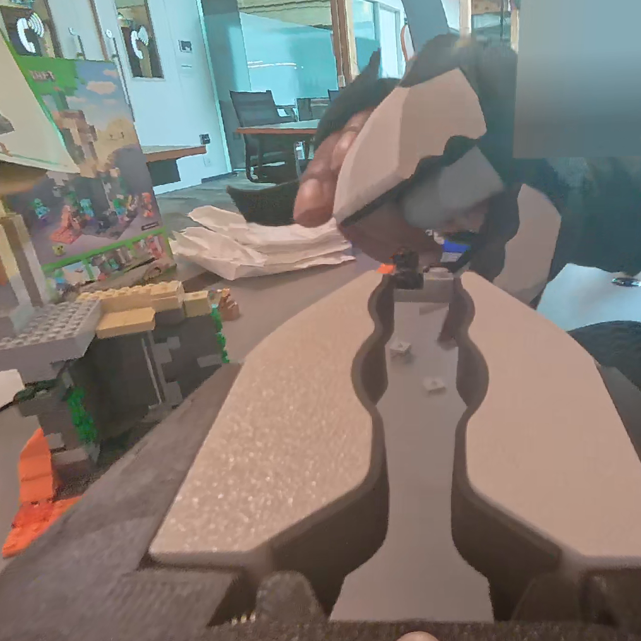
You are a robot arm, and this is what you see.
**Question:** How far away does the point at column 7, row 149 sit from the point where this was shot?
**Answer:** Seen from the camera, the point at column 7, row 149 lies at a depth of 0.482 m.

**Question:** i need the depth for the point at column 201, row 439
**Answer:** From where the picture was taken, the point at column 201, row 439 is about 0.083 m away.

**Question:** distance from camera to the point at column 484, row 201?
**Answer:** From the look of it, the point at column 484, row 201 is 0.214 m from the camera.

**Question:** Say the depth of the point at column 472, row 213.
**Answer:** The point at column 472, row 213 has a depth from the camera of 0.220 m.

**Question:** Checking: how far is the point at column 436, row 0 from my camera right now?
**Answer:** The point at column 436, row 0 has a depth from the camera of 1.239 m.

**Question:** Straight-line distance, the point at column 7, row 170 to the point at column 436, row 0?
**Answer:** The point at column 436, row 0 lies at a distance from the point at column 7, row 170 of about 1.145 m.

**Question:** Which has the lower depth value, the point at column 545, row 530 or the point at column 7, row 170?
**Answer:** The point at column 545, row 530 and the point at column 7, row 170 differ in depth, and the closer of them is the point at column 545, row 530.

